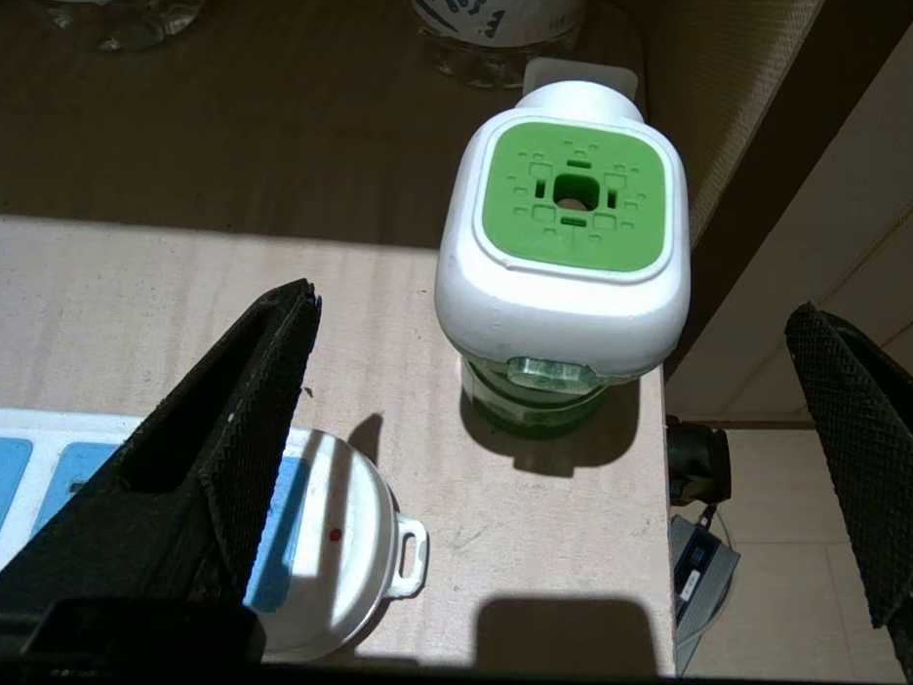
<question>How far does the camera sit from the green grille seen at column 583, row 166? Tell me briefly.</question>
<answer>The green grille seen at column 583, row 166 has a depth from the camera of 5.3in.</answer>
<question>Can you tell whether the green grille seen at column 583, row 166 is broader than 2.8in? Answer yes or no.</question>
<answer>No.</answer>
